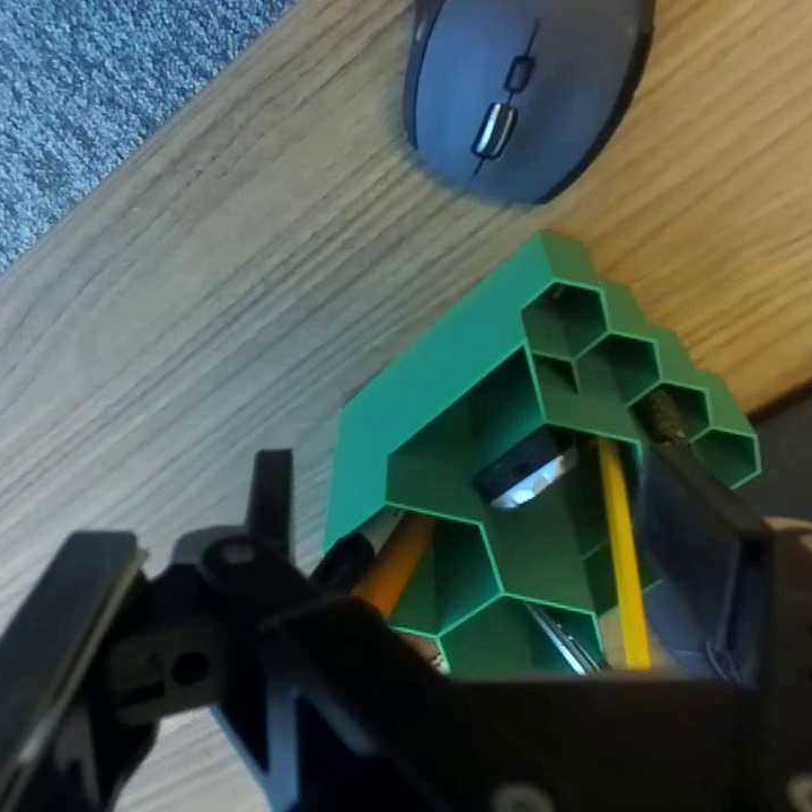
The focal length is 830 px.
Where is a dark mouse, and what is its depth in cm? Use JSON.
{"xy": [524, 65], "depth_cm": 22.7}
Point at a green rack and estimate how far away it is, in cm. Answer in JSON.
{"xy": [545, 353], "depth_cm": 26.4}
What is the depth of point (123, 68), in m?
1.013
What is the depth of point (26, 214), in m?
1.132
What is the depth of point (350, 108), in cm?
27.4
